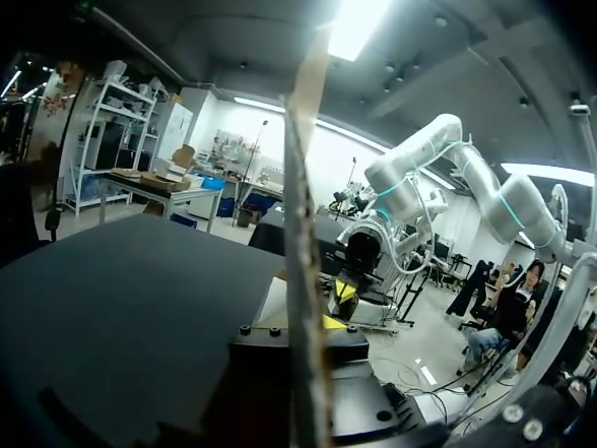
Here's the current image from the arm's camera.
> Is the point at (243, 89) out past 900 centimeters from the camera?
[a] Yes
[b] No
b
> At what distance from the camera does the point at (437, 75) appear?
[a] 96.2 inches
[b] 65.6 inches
b
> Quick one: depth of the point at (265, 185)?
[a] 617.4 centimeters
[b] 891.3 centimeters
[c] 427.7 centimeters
c
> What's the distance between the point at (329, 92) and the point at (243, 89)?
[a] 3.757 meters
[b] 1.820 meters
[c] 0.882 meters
b
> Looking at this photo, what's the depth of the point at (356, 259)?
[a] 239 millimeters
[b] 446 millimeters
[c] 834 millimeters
b
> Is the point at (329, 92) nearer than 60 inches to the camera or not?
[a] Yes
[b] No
b
